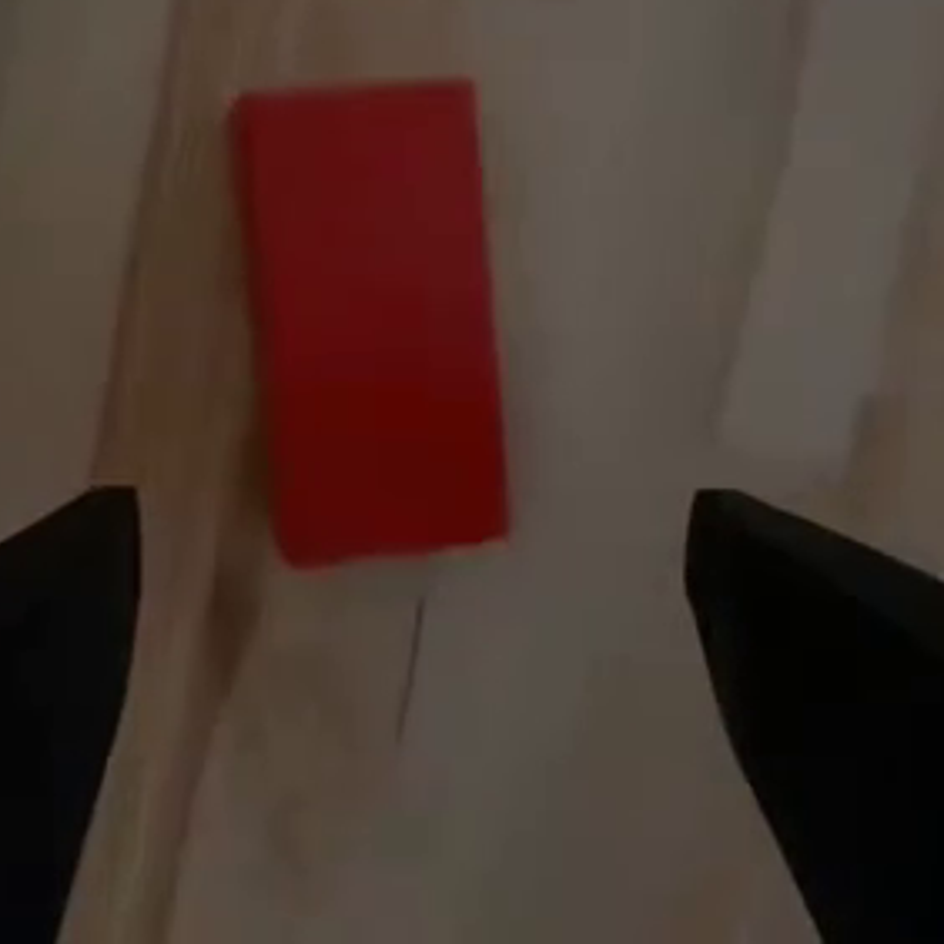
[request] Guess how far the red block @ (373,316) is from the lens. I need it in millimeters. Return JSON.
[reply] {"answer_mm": 136}
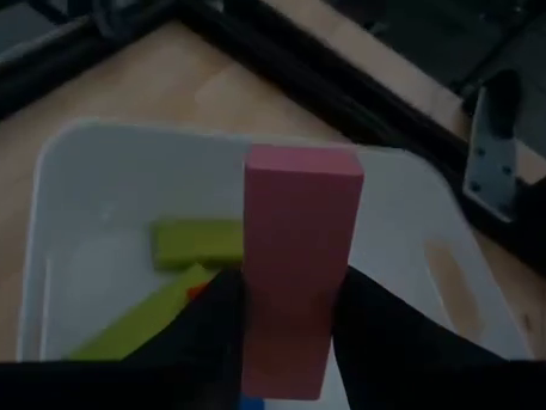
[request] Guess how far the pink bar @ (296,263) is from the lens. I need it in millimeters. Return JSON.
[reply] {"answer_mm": 89}
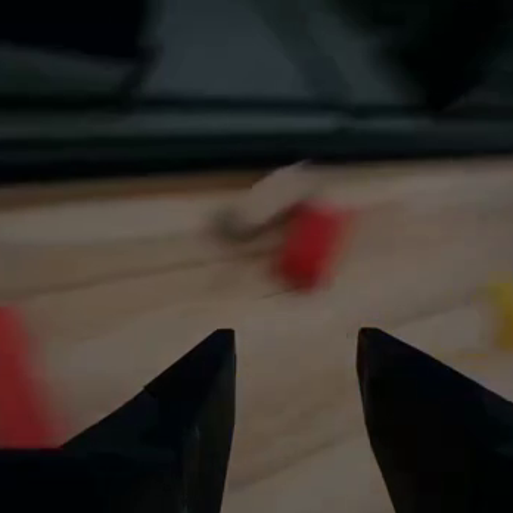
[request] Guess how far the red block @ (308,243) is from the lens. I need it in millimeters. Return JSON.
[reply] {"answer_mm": 289}
